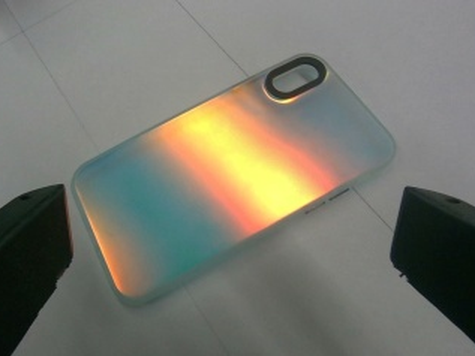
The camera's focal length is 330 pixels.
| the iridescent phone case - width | 7 cm. |
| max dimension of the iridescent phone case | 15 cm. |
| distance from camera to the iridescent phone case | 16 cm. |
